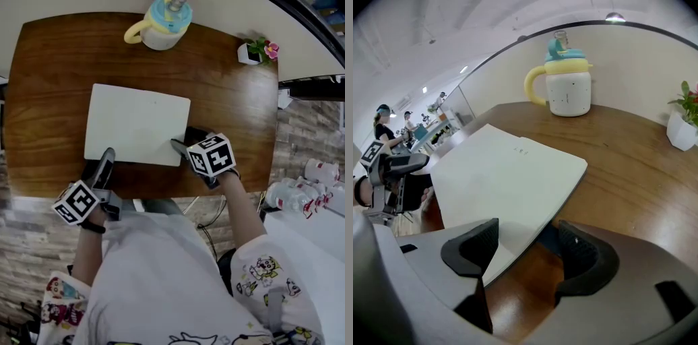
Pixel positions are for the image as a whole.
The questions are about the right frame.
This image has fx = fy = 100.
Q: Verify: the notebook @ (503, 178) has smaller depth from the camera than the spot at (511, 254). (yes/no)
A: no
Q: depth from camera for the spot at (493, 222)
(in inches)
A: 3.4 in
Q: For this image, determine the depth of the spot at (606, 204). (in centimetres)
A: 9.8 cm
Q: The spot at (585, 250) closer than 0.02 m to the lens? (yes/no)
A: no
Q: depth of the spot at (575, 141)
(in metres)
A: 0.176 m
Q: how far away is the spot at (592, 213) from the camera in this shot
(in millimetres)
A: 99 mm
